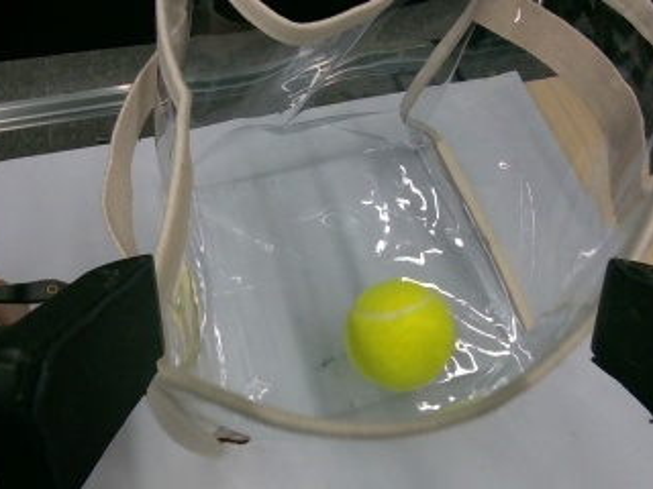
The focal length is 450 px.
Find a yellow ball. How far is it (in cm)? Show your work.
Position in the image: (400, 335)
Edges: (370, 378), (429, 290)
Span in pixels = sqrt((429 - 370)^2 + (378 - 290)^2) = 106 px
Actual span: about 6.5 cm
Depth = focal length * actual span / span in pixels = 450 * 6.5 / 106 = 27.6 cm
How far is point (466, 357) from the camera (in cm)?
32.6
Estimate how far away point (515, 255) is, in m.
0.364
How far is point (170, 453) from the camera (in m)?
0.287
